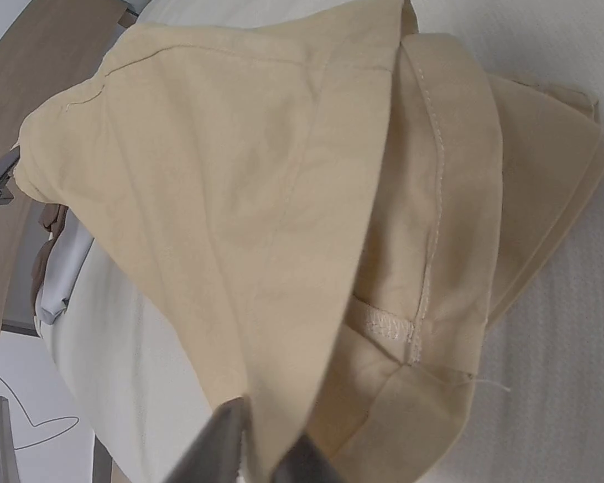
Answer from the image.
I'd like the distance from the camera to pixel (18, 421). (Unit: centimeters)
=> 60.4 cm
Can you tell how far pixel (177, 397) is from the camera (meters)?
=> 0.165 m
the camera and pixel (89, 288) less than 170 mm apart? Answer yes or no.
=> No
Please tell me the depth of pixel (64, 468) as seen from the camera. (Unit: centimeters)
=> 70.5 cm
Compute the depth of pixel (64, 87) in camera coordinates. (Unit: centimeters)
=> 78.1 cm
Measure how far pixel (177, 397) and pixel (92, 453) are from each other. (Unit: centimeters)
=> 127.9 cm
